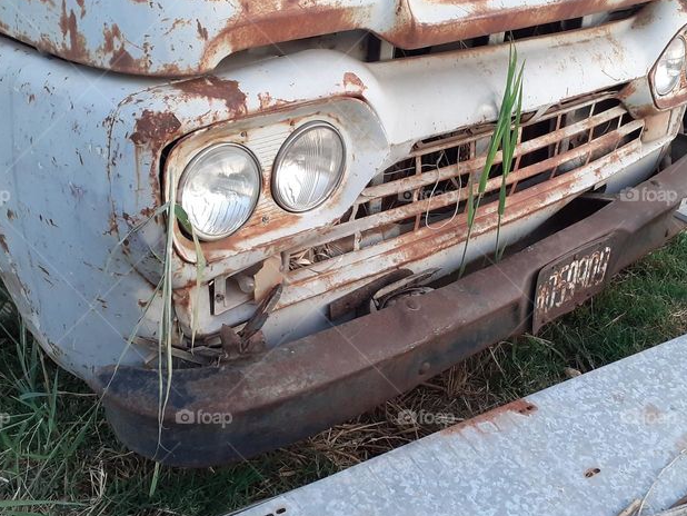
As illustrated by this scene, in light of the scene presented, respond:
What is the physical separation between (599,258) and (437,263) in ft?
1.70

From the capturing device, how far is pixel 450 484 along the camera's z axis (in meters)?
1.81

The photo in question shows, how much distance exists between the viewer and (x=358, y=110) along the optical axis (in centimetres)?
178

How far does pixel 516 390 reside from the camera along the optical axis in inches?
107

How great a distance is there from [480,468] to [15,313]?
1.51 metres

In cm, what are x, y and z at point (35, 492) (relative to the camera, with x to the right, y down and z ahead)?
(-80, 61, 231)

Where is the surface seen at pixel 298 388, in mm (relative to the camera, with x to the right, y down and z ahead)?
(-91, 266, 1779)

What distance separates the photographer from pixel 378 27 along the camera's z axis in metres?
1.79

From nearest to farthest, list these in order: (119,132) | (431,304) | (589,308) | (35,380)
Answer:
(119,132)
(431,304)
(35,380)
(589,308)

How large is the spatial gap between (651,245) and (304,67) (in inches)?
55.4

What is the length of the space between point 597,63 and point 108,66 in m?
1.31

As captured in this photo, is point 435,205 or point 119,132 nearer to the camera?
point 119,132

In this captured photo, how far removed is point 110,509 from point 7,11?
123 cm

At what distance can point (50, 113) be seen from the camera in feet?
5.50

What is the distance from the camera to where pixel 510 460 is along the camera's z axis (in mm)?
1881

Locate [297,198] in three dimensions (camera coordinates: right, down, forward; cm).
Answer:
(-9, -12, 178)

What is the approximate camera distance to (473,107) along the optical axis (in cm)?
201

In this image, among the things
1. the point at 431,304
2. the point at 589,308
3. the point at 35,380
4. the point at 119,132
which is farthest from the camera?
the point at 589,308

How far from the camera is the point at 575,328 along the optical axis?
2993 millimetres

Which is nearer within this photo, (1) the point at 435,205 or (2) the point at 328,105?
(2) the point at 328,105

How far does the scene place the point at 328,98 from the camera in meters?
1.70

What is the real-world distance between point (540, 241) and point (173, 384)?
1.06 meters

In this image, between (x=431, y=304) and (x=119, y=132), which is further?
(x=431, y=304)
